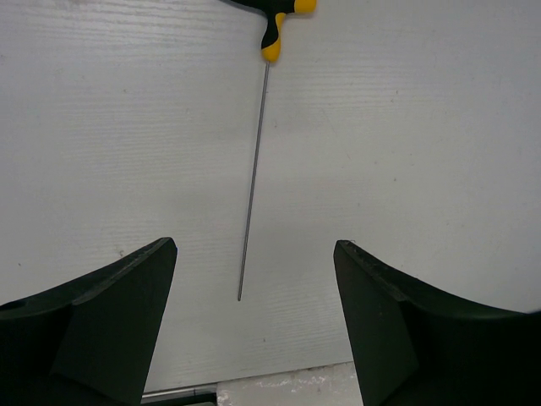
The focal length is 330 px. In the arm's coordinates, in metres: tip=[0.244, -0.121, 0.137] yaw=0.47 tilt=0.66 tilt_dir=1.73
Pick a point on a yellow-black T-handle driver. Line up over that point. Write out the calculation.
Yellow-black T-handle driver: at (271, 46)
Where the gripper would land: (225, 191)
Gap right in the picture ≈ 0.034 m
Gap up in the picture ≈ 0.106 m
Picture right, in the arm's axes = (cos(yaw), sin(yaw)) = (cos(0.47), sin(0.47)) = (0.892, 0.453)
Picture up, in the arm's axes = (-sin(yaw), cos(yaw)) = (-0.453, 0.892)
Move = gap right × picture right + gap up × picture up = 0.034 × (0.892, 0.453) + 0.106 × (-0.453, 0.892) = (-0.018, 0.110) m
Goal = tip + move = (0.244, -0.121) + (-0.018, 0.110) = (0.226, -0.011) m
Distance to move = √((-0.018)² + 0.110²) = 0.111 m
Lined up before moving (within 0.02 m)? 0.111 ≥ 0.02, so no
